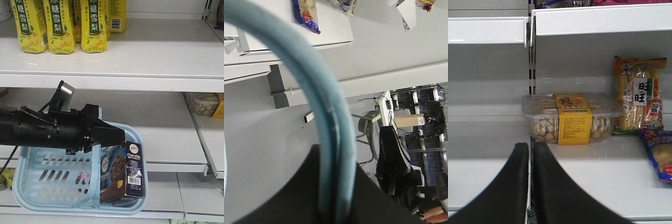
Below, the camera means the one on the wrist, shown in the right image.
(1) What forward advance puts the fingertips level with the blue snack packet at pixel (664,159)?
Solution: around 28.7 cm
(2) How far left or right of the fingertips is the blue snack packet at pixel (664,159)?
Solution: right 26.4 cm
